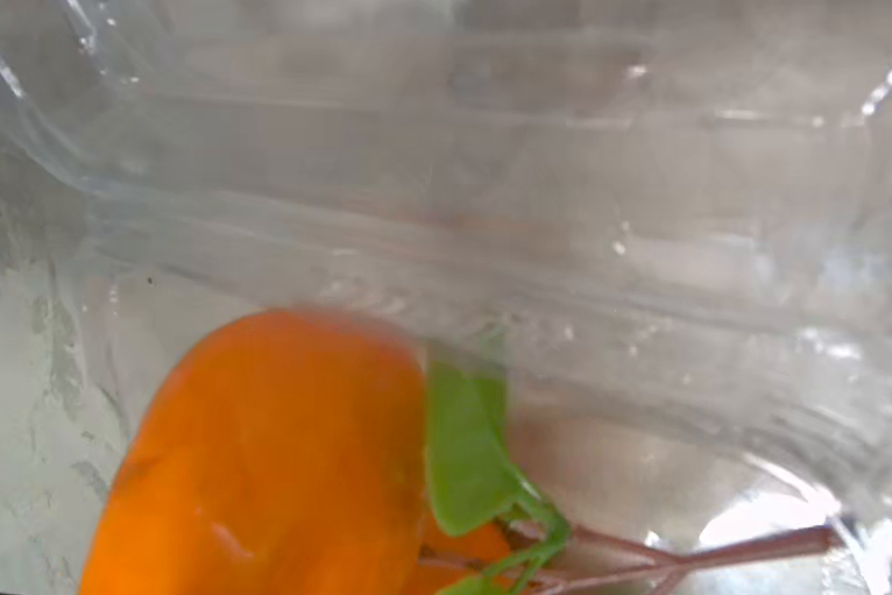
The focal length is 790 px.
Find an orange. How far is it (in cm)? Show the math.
Position in the image: (267, 498)
Opposite edges: (124, 462), (399, 592)
Size in pixels = √((399 - 124)² + (592 - 462)²) = 304 px
True size ≈ 4.5 cm
Distance from the camera = focal length · true size / size in pixels = 790 · 4.5 / 304 = 11.7 cm
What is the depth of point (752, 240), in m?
0.14
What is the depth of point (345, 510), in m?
0.12
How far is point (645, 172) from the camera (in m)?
0.15
